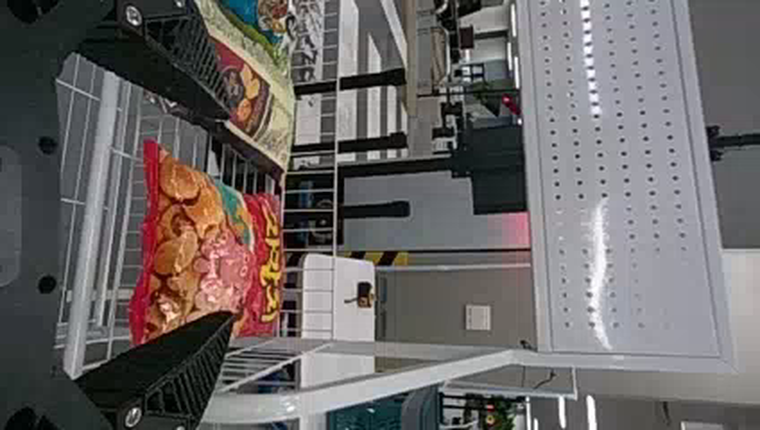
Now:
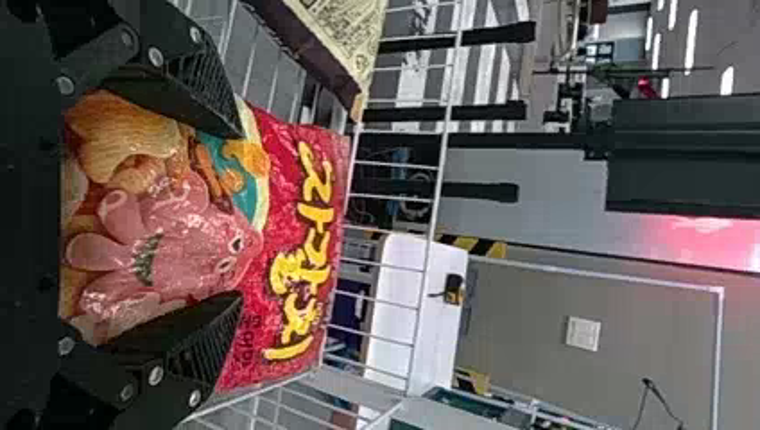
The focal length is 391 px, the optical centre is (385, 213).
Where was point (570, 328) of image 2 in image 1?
[468, 315]
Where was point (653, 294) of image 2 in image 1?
[523, 276]
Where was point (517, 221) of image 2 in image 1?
[411, 231]
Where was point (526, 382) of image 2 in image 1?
hidden
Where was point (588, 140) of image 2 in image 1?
[452, 162]
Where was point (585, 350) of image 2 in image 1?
[481, 331]
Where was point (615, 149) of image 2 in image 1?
[472, 168]
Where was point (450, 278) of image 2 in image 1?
[361, 286]
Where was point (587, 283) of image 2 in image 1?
[475, 275]
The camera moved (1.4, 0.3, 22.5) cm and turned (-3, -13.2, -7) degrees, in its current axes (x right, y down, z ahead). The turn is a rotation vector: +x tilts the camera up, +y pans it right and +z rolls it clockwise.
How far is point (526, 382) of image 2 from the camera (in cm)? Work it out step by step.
Same point in image 1: hidden, so can't triangulate
Estimated depth ≈ 174.0 cm
